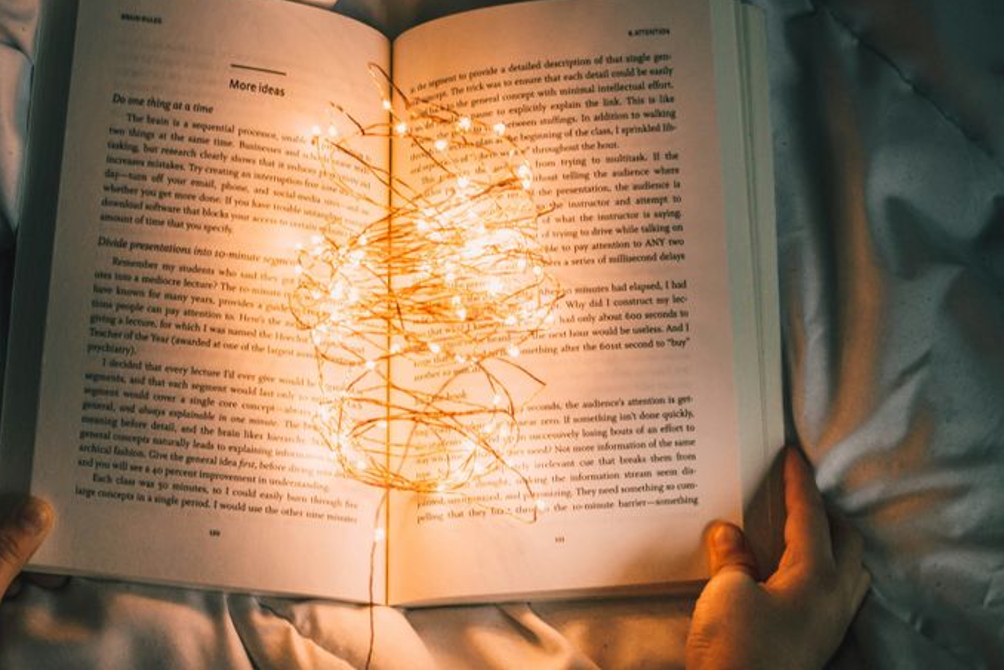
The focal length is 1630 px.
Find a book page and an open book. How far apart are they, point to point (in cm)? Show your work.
Book page: at (190, 297), depth ≈ 58.6 cm
Open book: at (234, 368), depth ≈ 58.5 cm
Difference in the image plane ≈ 3.0 cm
Depth difference = 58.6 − 58.5 = 0.1 cm
Total distance = √(difference in the image plane² + depth difference²) = √(3.0² + 0.1²) = 3.0 cm
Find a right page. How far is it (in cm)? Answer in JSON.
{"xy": [625, 300], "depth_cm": 59.0}
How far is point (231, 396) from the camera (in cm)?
58.4
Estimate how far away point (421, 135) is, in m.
0.61
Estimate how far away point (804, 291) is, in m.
0.60
